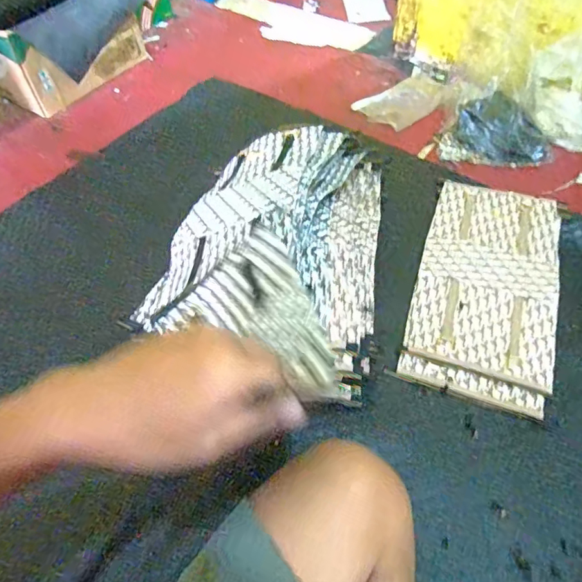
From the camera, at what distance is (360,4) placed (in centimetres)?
167.5

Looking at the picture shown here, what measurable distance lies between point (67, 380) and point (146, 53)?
4.514 feet

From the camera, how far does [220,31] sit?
5.176 feet

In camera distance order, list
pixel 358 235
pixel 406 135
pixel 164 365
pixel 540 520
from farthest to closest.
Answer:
pixel 406 135 > pixel 358 235 > pixel 540 520 > pixel 164 365

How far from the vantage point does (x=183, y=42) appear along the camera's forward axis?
154.8cm

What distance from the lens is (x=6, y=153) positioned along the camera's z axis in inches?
49.27

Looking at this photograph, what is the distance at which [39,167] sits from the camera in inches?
52.11

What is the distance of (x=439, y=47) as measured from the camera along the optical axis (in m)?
1.314

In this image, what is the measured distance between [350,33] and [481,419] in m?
1.347

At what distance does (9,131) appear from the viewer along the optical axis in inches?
49.10

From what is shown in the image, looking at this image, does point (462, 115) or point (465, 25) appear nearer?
point (462, 115)

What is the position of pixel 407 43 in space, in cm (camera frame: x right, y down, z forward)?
(32.9, -69.9, 136.9)

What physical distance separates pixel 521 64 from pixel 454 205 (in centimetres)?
37.8

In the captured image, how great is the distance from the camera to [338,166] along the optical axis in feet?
2.654

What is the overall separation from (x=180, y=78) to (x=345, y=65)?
0.514 meters

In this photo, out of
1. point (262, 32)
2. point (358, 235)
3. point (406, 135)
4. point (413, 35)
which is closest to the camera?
point (358, 235)

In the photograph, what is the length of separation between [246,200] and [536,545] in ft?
2.022

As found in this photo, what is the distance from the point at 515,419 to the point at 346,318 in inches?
11.65

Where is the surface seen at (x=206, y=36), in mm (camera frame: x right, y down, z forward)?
(-273, -824, 1571)

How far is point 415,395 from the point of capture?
2.395ft

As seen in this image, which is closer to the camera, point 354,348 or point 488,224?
point 354,348

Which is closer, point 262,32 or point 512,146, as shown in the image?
point 512,146

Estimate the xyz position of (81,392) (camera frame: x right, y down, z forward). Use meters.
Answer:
(-0.119, 0.058, 0.277)
